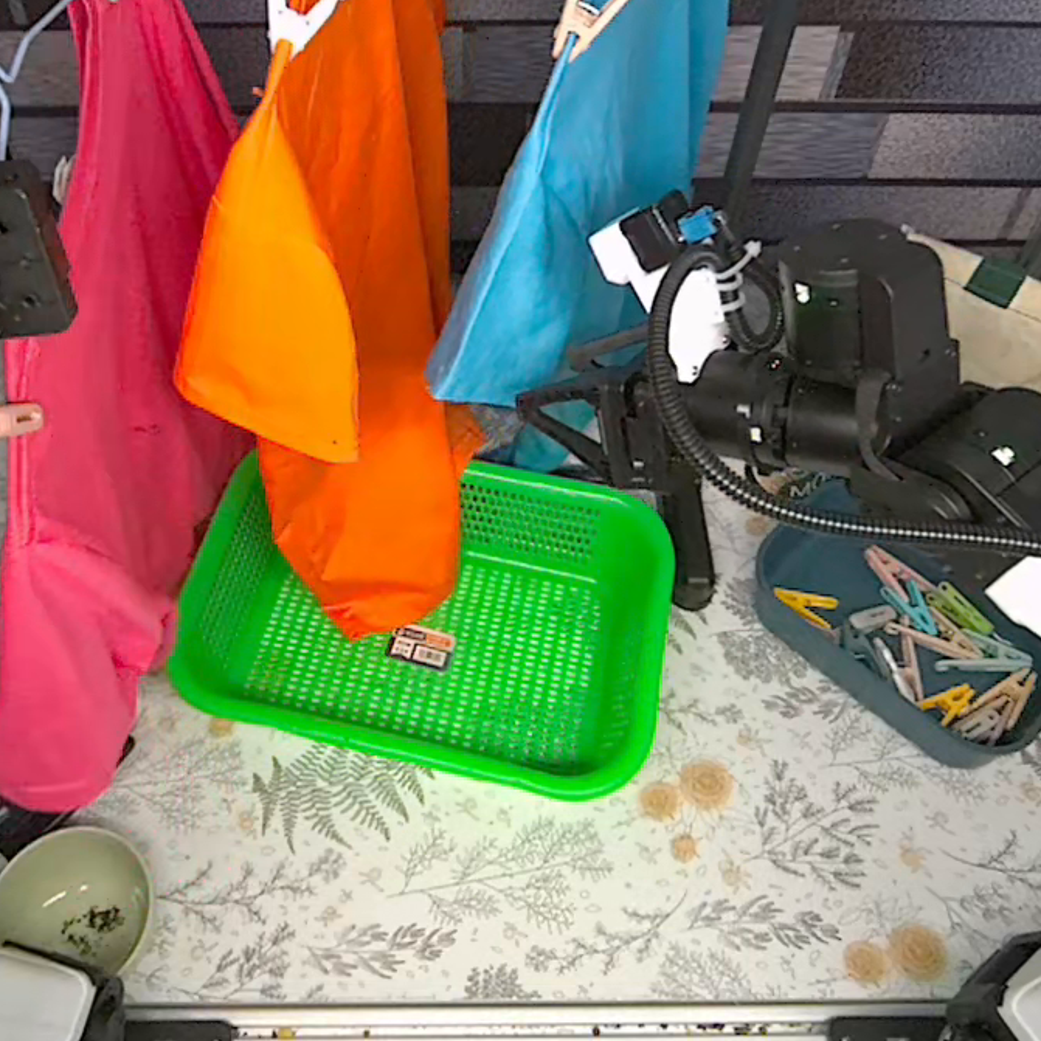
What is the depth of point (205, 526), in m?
0.93
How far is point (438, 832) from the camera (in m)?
0.86
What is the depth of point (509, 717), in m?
0.92
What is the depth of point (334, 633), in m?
0.97
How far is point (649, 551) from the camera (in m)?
0.92
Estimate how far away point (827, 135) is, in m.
1.14
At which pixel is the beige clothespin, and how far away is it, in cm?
(585, 17), 60.3 cm
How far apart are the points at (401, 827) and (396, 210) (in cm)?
47.0
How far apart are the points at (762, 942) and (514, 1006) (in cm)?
18.5
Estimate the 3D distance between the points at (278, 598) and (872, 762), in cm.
50.9
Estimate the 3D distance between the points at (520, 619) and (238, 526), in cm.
25.5
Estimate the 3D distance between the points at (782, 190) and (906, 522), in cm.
76.9
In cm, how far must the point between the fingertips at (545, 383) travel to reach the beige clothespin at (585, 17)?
20.8
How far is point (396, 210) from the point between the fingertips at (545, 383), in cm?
22.1
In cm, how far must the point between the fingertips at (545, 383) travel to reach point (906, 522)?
23.4
